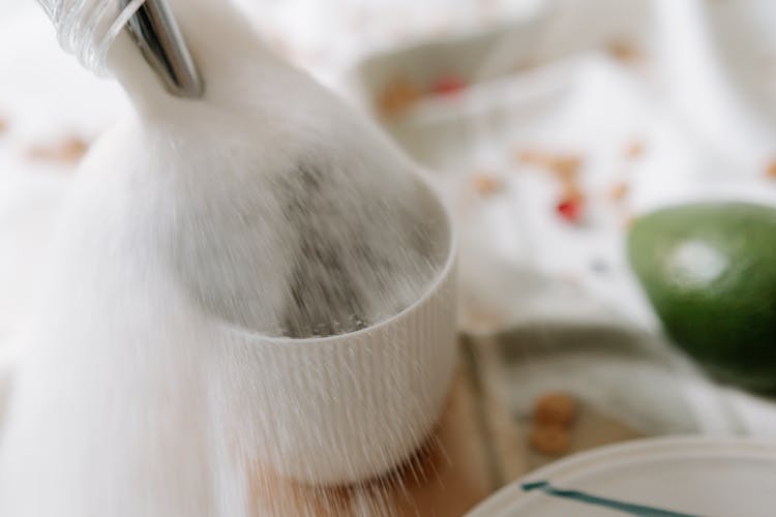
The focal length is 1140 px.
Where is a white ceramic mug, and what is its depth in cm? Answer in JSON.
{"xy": [349, 389], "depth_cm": 33.4}
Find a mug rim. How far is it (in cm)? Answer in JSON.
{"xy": [387, 322], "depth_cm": 32.9}
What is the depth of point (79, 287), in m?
0.34
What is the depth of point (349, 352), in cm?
32.7
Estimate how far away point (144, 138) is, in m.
0.33
